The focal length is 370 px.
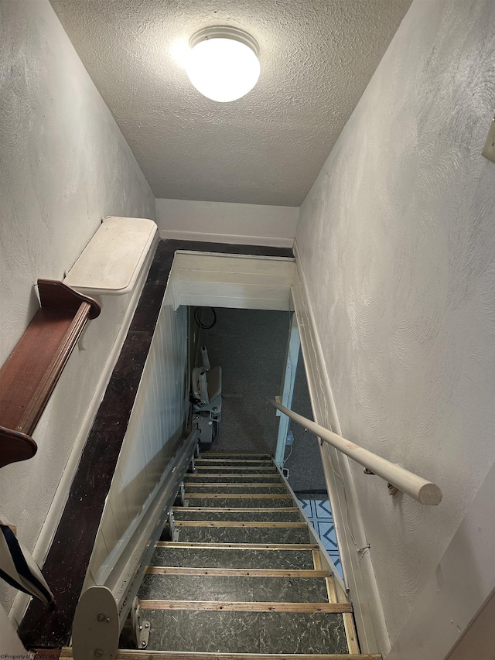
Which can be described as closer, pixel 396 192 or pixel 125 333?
pixel 396 192

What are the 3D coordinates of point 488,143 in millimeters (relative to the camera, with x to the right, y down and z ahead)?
(448, -347, 696)

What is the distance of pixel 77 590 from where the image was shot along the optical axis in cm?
120

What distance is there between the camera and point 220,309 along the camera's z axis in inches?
232

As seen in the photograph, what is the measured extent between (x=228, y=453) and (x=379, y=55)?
14.8 ft

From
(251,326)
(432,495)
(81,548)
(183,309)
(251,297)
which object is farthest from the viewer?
(251,326)

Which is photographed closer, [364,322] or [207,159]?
[364,322]

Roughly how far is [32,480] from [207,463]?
3.15m

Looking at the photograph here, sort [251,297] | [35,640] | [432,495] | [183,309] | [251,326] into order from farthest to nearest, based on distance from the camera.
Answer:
1. [251,326]
2. [183,309]
3. [251,297]
4. [35,640]
5. [432,495]

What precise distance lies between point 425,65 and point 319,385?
138cm

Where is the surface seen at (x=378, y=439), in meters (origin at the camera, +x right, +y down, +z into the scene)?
(0.40, 0.34, 1.15)

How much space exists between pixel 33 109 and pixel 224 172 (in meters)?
1.57

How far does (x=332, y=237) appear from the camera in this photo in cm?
195

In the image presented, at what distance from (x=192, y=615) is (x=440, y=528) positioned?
94cm

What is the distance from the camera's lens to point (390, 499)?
104 centimetres

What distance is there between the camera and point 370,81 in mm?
1470

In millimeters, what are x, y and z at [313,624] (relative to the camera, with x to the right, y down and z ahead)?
(224, 997, 1267)

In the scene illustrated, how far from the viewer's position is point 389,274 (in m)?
1.16

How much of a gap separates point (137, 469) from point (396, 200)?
6.00 feet

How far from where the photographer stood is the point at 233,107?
1699 millimetres

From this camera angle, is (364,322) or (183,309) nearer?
(364,322)

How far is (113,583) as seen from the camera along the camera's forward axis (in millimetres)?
1116

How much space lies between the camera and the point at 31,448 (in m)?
0.82
